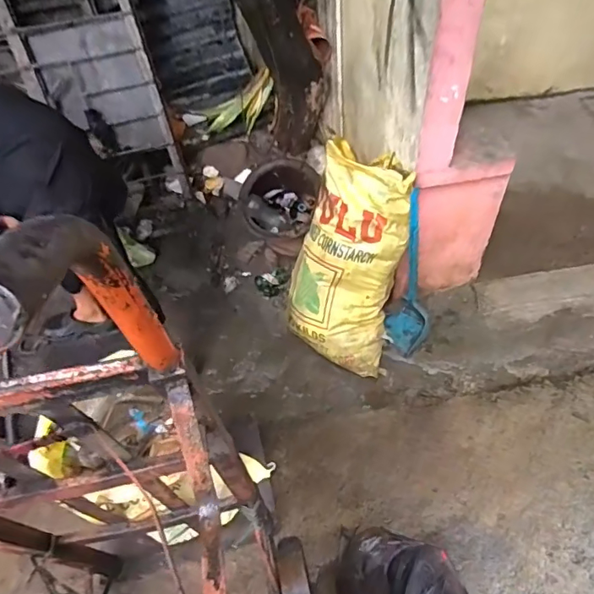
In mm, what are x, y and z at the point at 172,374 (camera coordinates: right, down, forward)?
(-131, 91, 535)

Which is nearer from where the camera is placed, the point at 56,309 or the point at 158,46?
the point at 56,309

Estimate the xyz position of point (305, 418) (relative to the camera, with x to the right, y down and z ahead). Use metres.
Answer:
(0.037, 0.447, 1.679)

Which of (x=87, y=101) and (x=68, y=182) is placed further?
(x=87, y=101)

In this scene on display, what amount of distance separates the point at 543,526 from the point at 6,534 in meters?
1.365

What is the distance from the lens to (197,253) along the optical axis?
2.436 m

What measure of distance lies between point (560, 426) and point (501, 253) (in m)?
0.889

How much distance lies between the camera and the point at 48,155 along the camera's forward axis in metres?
1.415

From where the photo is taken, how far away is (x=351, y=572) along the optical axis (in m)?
1.091

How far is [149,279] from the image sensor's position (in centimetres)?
232.9

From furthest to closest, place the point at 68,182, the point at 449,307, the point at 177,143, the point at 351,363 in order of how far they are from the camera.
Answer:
1. the point at 177,143
2. the point at 449,307
3. the point at 351,363
4. the point at 68,182

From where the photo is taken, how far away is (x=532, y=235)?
216.4cm

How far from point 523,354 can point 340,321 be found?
780 millimetres

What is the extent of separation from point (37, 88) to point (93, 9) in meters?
0.389

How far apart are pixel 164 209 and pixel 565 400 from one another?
1.968 meters

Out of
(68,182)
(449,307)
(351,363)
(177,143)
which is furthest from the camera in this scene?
(177,143)

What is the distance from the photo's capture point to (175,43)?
8.441 ft

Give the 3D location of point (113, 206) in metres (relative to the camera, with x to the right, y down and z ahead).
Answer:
(-0.537, -0.246, 1.590)

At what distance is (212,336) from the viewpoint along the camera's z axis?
190.4 cm

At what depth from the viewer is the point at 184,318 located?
225.6 cm

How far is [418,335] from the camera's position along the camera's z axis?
1.913 metres

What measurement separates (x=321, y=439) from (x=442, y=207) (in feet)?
2.926

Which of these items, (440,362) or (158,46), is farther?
(158,46)
